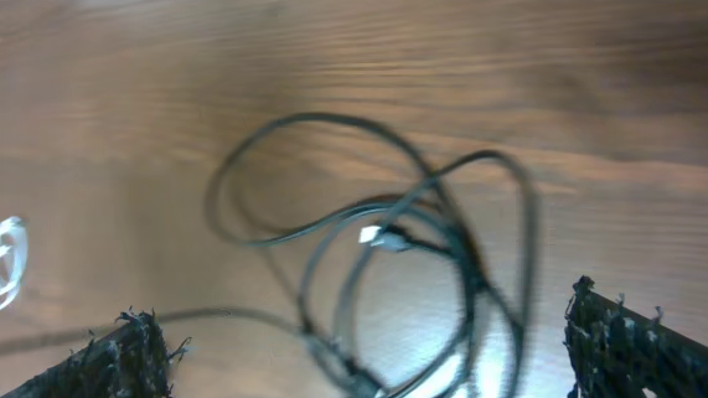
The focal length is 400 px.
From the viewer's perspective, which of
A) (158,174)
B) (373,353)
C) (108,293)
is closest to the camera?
(373,353)

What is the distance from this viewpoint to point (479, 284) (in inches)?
10.17

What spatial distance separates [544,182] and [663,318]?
3.61 inches

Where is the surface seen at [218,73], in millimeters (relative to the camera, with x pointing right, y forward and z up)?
(-136, 400, 126)

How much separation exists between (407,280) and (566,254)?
10.2 centimetres

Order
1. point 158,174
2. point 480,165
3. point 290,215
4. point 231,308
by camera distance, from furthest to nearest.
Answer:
point 158,174
point 231,308
point 290,215
point 480,165

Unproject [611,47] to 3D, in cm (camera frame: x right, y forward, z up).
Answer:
(14.9, 22.9, 8.8)

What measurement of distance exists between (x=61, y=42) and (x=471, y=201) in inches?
25.36

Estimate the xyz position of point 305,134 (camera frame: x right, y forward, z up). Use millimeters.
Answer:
(-41, 339, 54)

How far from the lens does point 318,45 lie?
339mm

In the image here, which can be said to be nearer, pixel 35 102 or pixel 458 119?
pixel 458 119

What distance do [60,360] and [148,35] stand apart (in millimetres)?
424

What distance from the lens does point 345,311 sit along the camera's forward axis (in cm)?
30.7

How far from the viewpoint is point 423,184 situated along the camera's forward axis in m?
0.282

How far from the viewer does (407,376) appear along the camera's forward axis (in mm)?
279

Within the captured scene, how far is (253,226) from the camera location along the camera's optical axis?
0.361 metres

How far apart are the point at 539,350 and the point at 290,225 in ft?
0.668

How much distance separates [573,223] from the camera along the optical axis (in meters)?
0.234

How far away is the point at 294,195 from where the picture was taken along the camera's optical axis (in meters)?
0.340

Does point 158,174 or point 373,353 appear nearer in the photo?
point 373,353

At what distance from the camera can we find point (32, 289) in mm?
566

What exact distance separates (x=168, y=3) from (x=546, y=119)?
0.431 m

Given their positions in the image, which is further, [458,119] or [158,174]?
[158,174]
